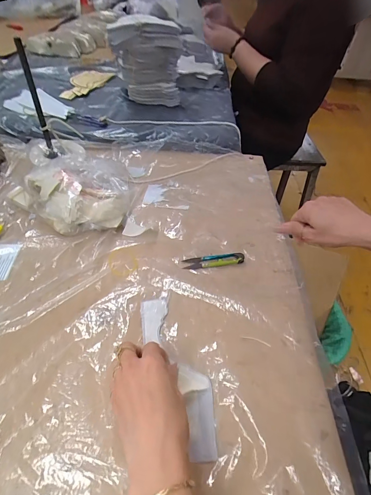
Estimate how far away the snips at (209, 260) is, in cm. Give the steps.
Endpoints: (183, 264), (244, 258)
True size: about 9.7 cm
Apparent size = sqrt((244 - 183)^2 + (264 - 258)^2) = 61 px
Focal length: about 290 px
Distance from the camera = focal length * true size / apparent size = 290 * 9.7 / 61 = 46.1 cm
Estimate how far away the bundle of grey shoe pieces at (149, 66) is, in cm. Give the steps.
Endpoints: (144, 14), (144, 104)
True size: about 23.0 cm
Apparent size = 104 - 14 = 90 px
Distance from the camera = focal length * true size / apparent size = 290 * 23.0 / 90 = 74.1 cm
